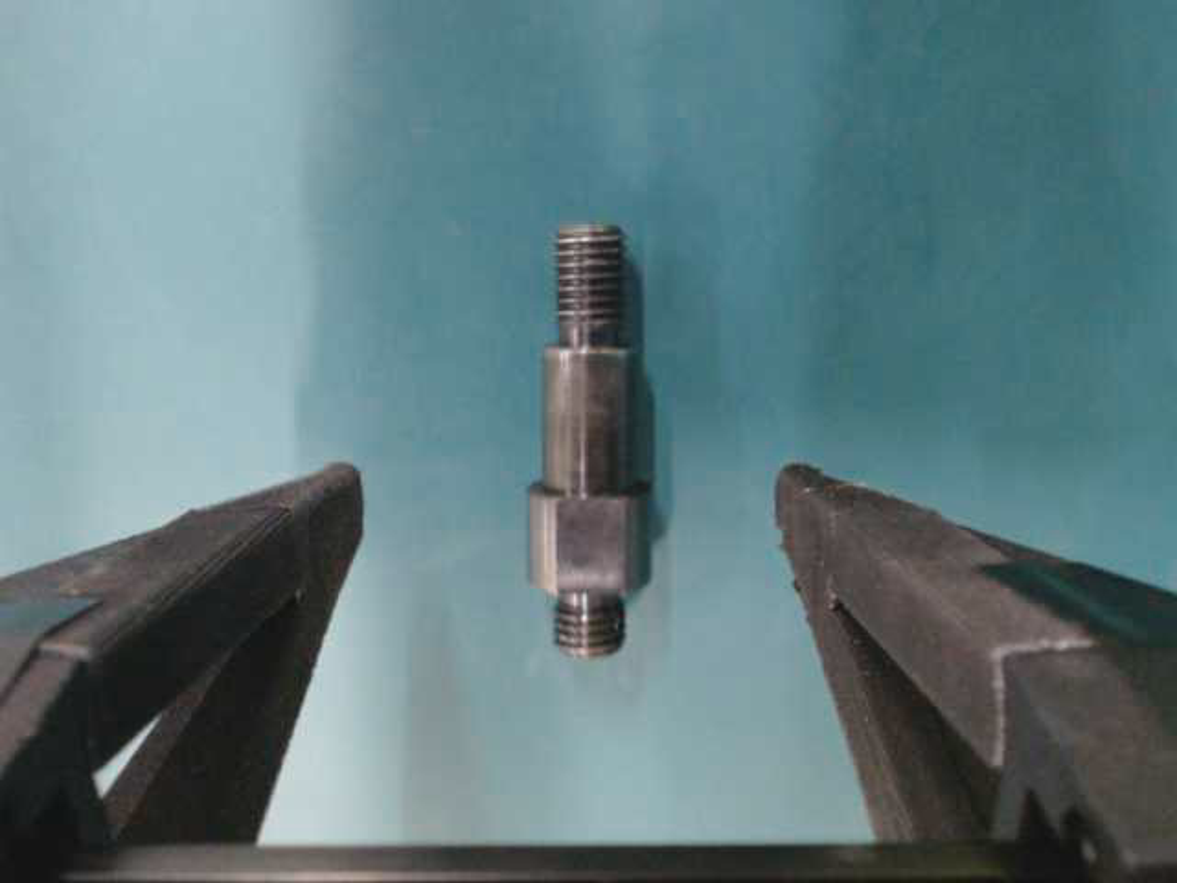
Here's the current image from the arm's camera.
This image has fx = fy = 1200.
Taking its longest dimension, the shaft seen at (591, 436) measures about 6.7 cm.
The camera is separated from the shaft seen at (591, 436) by 18.2 cm.
